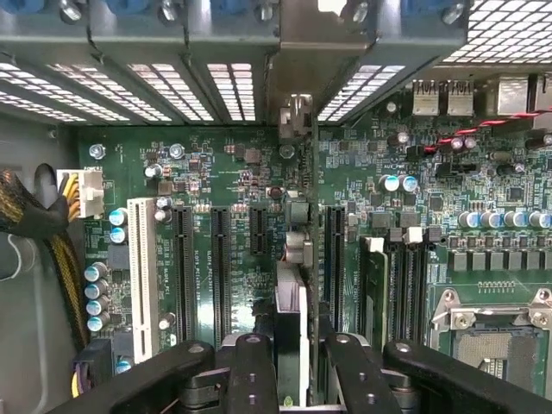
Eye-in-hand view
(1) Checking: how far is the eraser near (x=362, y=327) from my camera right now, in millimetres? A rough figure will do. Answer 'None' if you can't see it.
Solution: None
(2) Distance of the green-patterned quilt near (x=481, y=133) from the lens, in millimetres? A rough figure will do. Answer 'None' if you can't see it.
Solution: None
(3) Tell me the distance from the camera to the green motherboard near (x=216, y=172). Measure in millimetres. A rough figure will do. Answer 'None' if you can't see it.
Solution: 182 millimetres.
